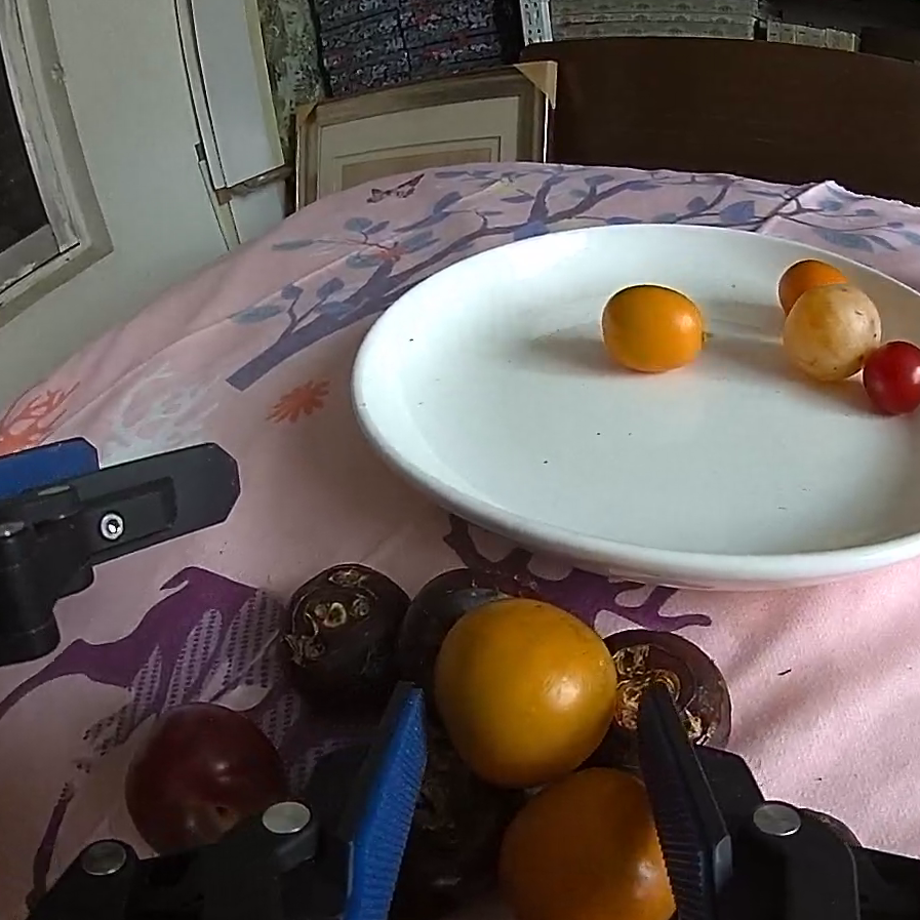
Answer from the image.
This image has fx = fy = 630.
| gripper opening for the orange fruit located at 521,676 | 3cm |
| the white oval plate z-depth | 21cm |
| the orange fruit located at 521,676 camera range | 11cm |
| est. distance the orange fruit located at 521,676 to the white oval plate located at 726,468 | 13cm |
